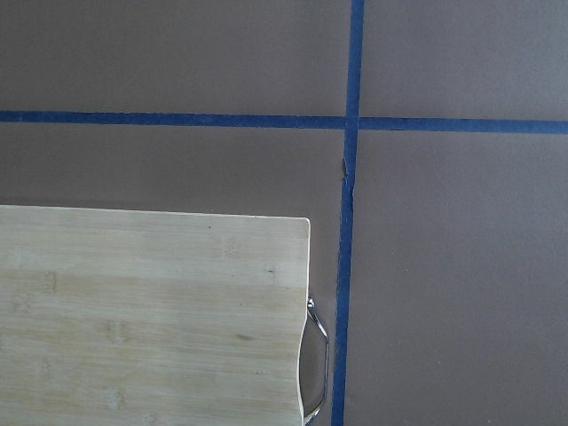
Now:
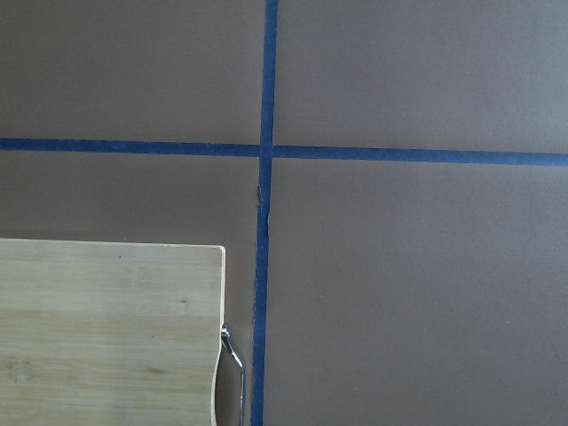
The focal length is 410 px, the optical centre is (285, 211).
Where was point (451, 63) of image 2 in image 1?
[550, 28]
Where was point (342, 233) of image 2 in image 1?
[429, 207]
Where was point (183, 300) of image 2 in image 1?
[270, 270]
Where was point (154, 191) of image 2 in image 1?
[240, 163]
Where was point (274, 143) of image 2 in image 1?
[360, 114]
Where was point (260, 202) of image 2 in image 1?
[345, 175]
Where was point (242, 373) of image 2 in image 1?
[327, 342]
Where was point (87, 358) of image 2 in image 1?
[179, 323]
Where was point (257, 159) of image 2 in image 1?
[343, 131]
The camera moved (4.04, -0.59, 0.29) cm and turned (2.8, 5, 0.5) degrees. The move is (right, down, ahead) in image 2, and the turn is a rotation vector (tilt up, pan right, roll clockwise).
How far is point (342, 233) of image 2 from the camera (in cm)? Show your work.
Match in image 1: (429, 207)
Lens distortion: small
Without the rotation = (429, 207) rotated by (-2.8, -5, -0.5) degrees = (390, 226)
Disparity in x = 390 − 342 = 48 px
Pixels from centre = 390 − 285 = 105 px
Depth = (focal length × move right − pixels from centre × move ahead) / disparity = (410 × 4.04 − 105 × 0.29) / 48 = (1656.4 − 30.45) / 48 = 1625.95 / 48 = 33.9 cm
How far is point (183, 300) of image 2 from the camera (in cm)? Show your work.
Match in image 1: (270, 270)
Lens distortion: small
Without the rotation = (270, 270) rotated by (-2.8, -5, -0.5) degrees = (234, 291)
Disparity in x = 234 − 183 = 51 px
Pixels from centre = 234 − 285 = -51 px
Depth = (focal length × move right − pixels from centre × move ahead) / disparity = (410 × 4.04 − (-51) × 0.29) / 51 = (1656.4 − (-14.79)) / 51 = 1671.19 / 51 = 32.8 cm
